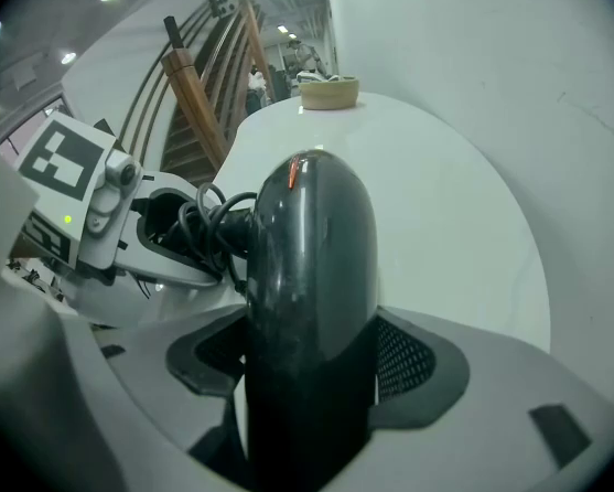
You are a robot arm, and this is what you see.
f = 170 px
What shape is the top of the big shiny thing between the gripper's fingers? Its top is smoothly rounded, like a dome.
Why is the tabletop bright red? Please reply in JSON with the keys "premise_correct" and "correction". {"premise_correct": false, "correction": "The tabletop is white, not red."}
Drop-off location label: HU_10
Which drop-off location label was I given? HU_10
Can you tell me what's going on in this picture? A robot's gripper holds a glossy, dark, rounded object over a white table, with another device with a black-and-white marker and dark cables to the left and a wooden-posted staircase in the background.
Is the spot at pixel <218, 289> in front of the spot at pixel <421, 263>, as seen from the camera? no
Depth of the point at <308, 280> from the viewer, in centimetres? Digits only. 8.2
